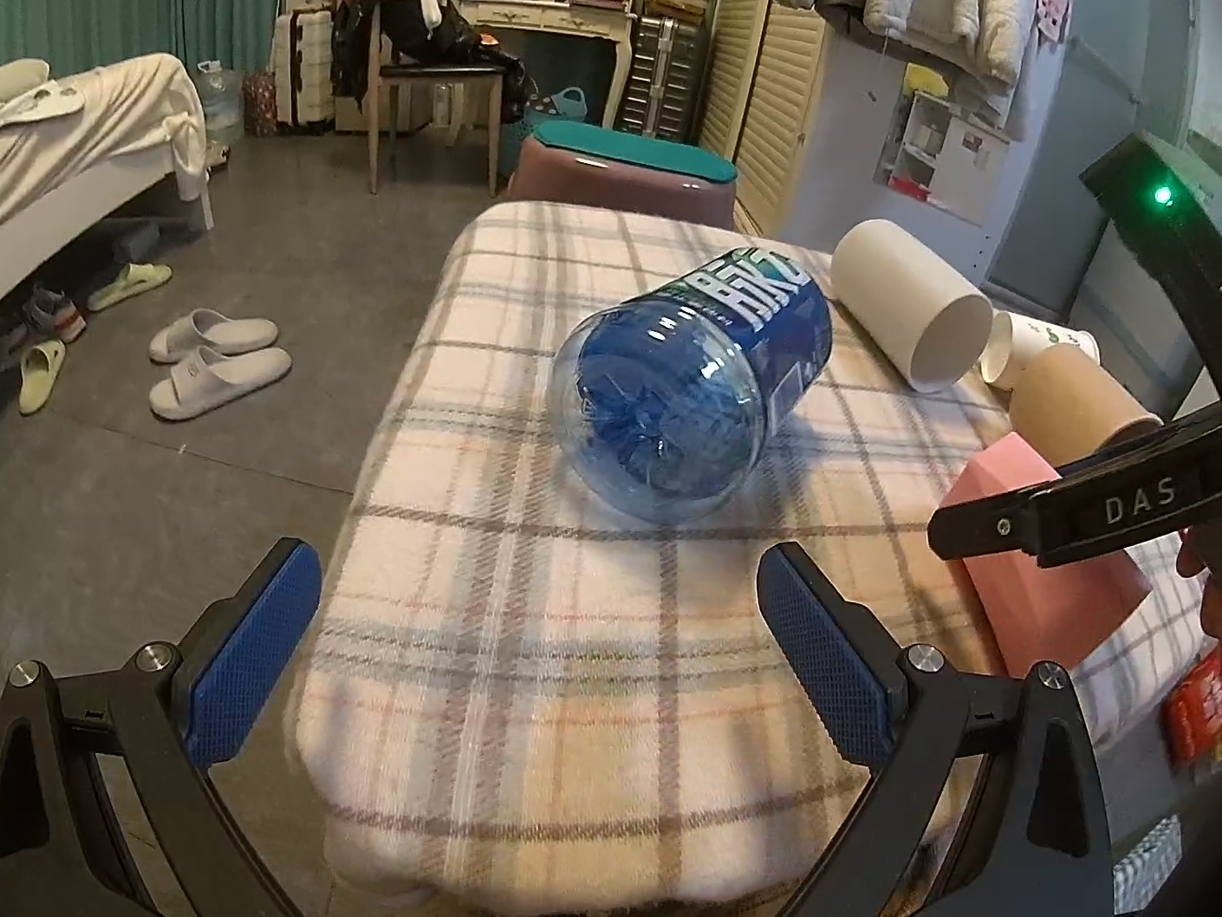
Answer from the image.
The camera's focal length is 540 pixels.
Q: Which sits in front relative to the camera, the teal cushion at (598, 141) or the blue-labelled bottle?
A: The blue-labelled bottle
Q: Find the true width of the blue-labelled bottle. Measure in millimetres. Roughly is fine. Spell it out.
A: Sixty-two millimetres
